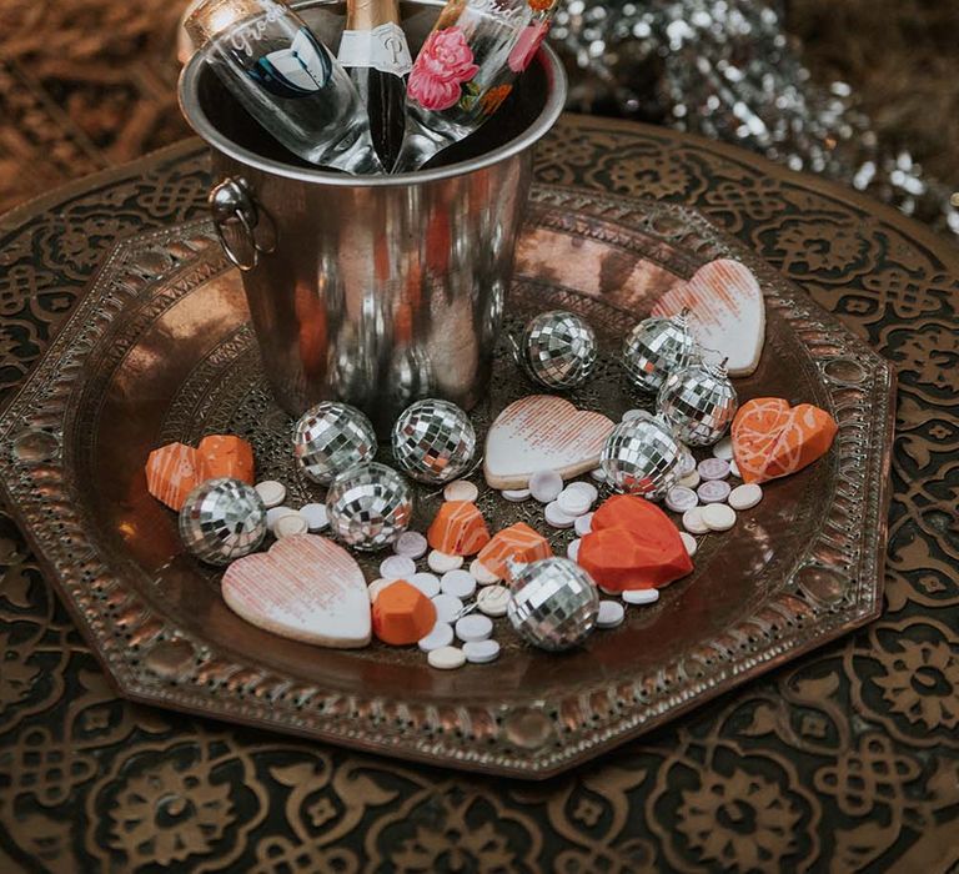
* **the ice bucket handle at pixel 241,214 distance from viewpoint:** 953 millimetres
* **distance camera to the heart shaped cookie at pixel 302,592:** 915 millimetres
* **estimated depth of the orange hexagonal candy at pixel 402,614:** 898 millimetres
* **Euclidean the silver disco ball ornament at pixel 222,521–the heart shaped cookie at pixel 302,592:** 57 millimetres
